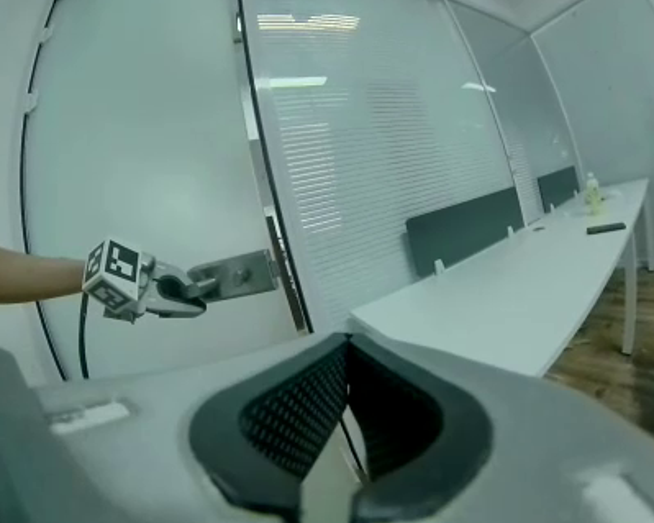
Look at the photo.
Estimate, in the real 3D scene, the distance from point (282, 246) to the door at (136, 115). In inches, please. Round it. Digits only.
25
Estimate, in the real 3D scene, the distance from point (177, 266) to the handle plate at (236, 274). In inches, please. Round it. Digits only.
15
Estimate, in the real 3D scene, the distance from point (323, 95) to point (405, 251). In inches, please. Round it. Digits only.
26
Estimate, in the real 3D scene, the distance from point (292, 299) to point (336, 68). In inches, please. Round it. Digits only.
34
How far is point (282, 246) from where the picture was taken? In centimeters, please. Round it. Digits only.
78
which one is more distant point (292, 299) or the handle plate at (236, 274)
point (292, 299)
